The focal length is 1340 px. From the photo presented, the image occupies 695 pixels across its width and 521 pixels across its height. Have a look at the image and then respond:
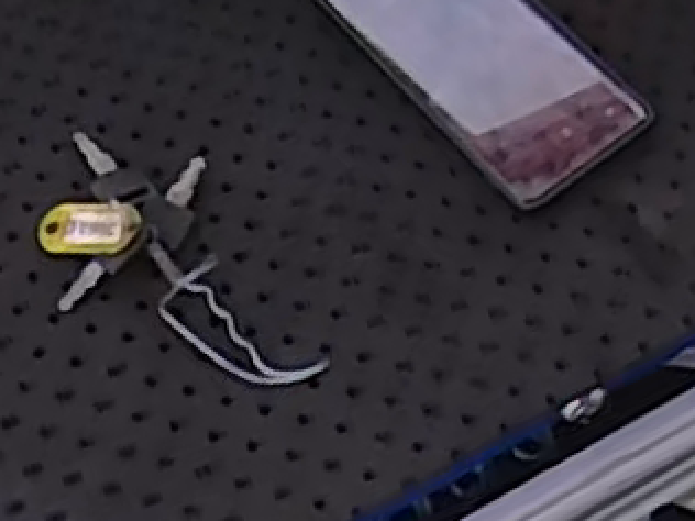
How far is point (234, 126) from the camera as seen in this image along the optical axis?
61.3cm

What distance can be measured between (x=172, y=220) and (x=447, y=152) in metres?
0.124

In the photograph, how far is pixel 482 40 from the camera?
60.6 cm

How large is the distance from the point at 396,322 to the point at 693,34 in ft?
0.673

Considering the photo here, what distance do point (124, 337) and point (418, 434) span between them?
0.128 m

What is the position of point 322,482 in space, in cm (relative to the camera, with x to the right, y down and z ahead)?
(-1.0, 8.7, 53.1)

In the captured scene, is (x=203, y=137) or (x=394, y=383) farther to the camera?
(x=203, y=137)

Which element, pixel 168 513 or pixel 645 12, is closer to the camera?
pixel 168 513

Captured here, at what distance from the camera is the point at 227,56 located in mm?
637

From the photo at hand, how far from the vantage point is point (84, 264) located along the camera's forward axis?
574mm

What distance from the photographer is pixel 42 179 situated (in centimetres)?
59.9

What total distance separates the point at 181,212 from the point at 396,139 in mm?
101

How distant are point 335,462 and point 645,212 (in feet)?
0.568

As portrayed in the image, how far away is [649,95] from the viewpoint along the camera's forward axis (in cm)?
60.7

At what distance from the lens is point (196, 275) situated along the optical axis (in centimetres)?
57.0

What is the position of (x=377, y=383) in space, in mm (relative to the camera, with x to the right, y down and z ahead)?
(12, 50, 551)

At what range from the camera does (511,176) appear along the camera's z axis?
1.904 feet

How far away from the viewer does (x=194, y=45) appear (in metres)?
0.642

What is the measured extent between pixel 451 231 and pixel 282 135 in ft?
0.302

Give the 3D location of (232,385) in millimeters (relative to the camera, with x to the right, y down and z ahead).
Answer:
(-47, 51, 550)
